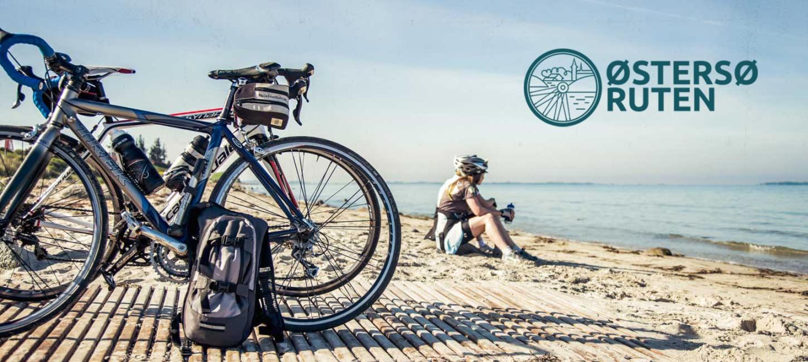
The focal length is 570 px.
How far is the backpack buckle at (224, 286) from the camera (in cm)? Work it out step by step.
Edge pixels: (209, 286), (236, 287)
True span ≈ 11.1 cm
Apparent span = √((236 - 209)² + (287 - 286)²) = 27 px
Depth = focal length × true span / apparent span = 570 × 11.1 / 27 = 234.3 cm
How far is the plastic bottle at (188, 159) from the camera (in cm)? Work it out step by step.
Edge pixels: (203, 136), (168, 188)
True span ≈ 29.9 cm
Apparent span = √((203 - 168)² + (188 - 136)²) = 63 px
Depth = focal length × true span / apparent span = 570 × 29.9 / 63 = 270.5 cm
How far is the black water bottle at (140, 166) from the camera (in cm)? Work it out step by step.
Edge pixels: (112, 131), (155, 192)
True span ≈ 34.2 cm
Apparent span = √((155 - 112)² + (192 - 131)²) = 75 px
Depth = focal length × true span / apparent span = 570 × 34.2 / 75 = 259.9 cm
